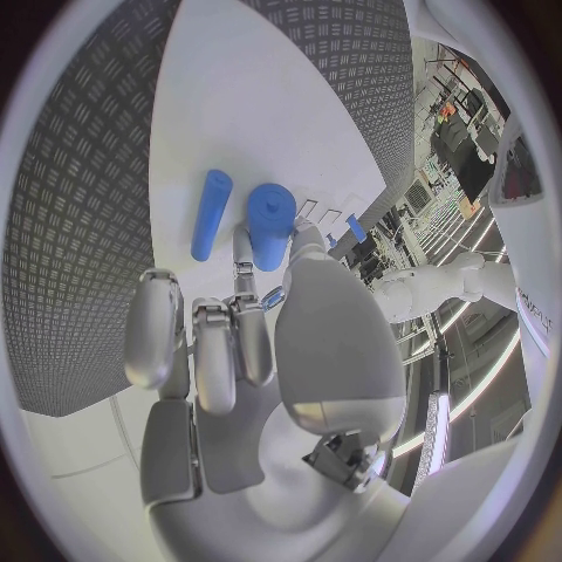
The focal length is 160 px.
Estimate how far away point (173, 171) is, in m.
0.060
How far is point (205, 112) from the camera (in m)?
0.049
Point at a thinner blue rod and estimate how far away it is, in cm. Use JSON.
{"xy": [211, 212], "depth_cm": 7.6}
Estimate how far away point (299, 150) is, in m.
0.095
